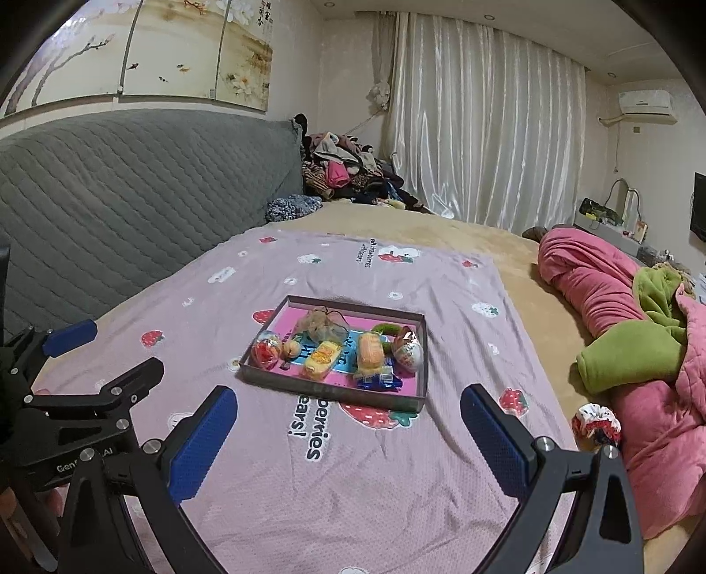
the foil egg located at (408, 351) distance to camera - 43.1 cm
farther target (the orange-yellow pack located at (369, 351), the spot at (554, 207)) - the spot at (554, 207)
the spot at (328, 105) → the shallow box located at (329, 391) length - 286.2 cm
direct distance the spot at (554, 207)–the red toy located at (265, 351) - 315.7 cm
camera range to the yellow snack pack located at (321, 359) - 43.5 cm
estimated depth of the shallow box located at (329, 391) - 39.5 cm
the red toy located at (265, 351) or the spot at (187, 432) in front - the spot at (187, 432)
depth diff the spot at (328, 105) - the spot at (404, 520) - 197.2 cm
